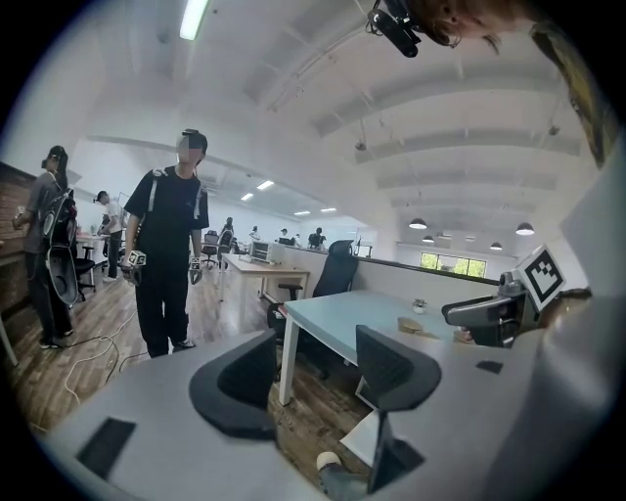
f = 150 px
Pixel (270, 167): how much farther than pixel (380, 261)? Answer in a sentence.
Taking pixel (380, 261) as the reference, pixel (270, 167) is farther away by 4 feet.
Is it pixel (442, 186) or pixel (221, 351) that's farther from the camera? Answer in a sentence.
Ranking pixel (442, 186) and pixel (221, 351) by depth, the farther comes out as pixel (442, 186).
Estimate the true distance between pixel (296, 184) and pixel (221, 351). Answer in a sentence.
The 3D distance between pixel (296, 184) and pixel (221, 351) comes to 10 feet.
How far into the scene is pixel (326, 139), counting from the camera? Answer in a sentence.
The depth at pixel (326, 139) is 9 feet.
